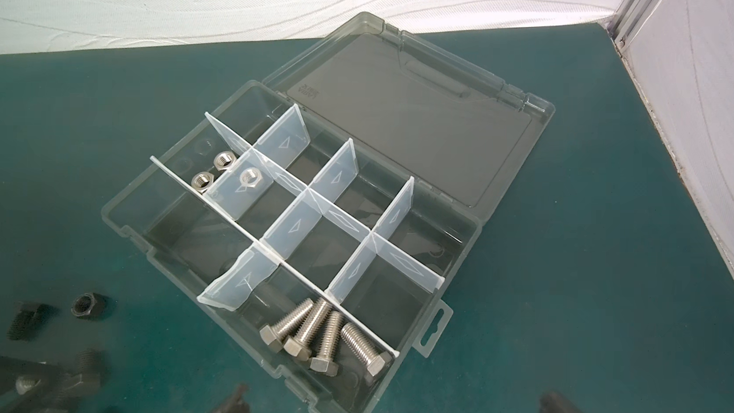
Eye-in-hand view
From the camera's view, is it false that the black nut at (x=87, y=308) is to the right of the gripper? yes
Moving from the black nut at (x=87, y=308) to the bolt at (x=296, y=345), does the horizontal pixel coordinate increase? yes
